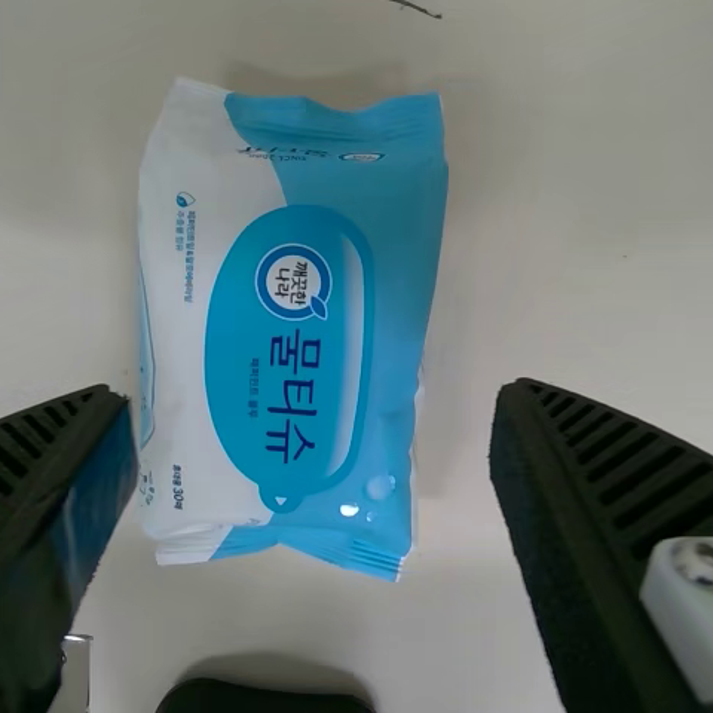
Does a 40 millimetres opening suffice to grasp the wet wipes pack at <291, 211> across its width?
No
What is the maximum extent of the wet wipes pack at <291, 211> in millimetres?
Best guess, 131 millimetres.
